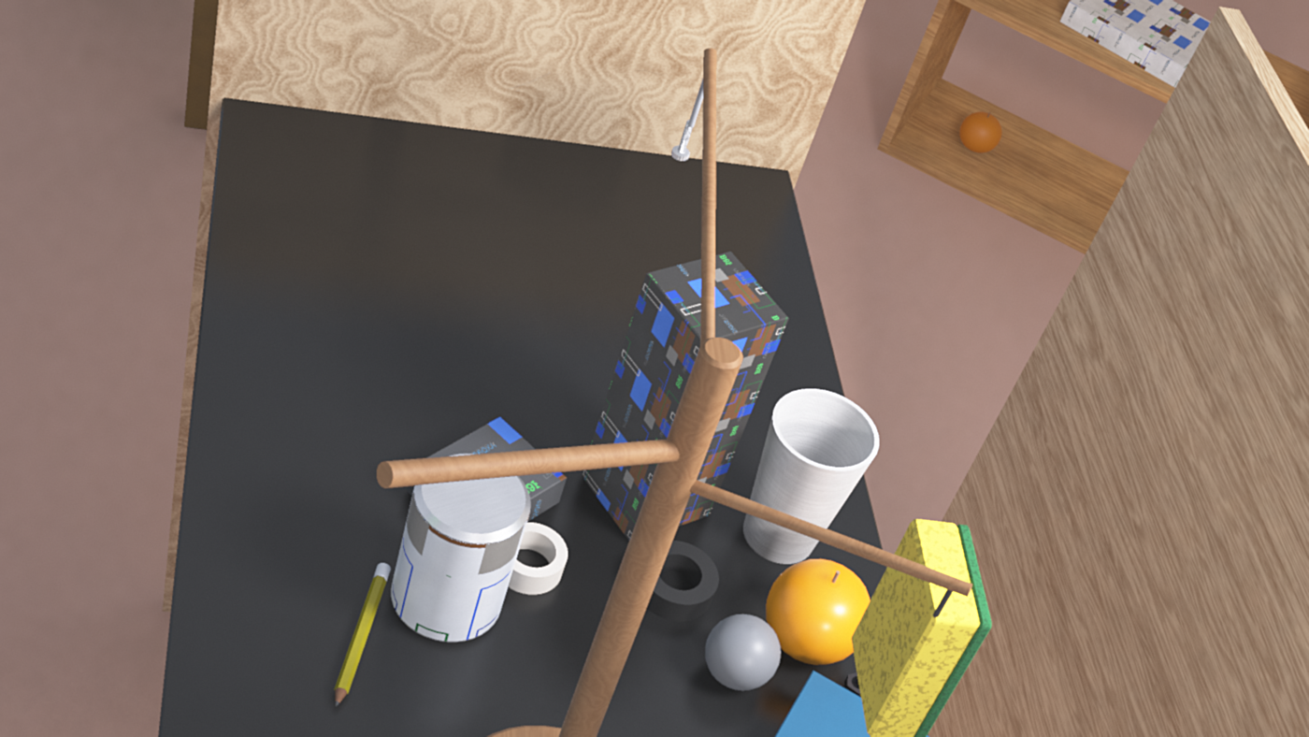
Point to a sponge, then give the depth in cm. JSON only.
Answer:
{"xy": [916, 642], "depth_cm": 88.0}

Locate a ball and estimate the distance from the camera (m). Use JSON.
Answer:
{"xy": [742, 652], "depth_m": 1.184}

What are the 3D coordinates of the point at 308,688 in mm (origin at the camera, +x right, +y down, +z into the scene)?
(-217, 201, 1136)

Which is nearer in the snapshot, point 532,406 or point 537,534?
point 537,534

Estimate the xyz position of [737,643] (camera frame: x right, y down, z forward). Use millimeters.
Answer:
(54, 180, 1186)

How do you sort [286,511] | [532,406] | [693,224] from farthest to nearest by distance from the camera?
[693,224] > [532,406] > [286,511]

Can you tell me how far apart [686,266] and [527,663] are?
0.924ft

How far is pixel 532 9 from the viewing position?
4.918ft

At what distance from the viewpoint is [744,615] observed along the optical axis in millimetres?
1205

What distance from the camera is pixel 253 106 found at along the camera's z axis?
153.0cm

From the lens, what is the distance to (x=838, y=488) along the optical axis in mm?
1242

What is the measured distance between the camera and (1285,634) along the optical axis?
1412mm

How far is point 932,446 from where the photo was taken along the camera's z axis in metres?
2.504

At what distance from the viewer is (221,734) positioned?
3.603 feet

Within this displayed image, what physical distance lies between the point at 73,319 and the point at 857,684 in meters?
1.384

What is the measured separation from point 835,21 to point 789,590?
0.552 meters

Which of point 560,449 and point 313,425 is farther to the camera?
point 313,425

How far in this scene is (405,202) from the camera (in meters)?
1.489

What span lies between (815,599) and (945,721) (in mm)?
862
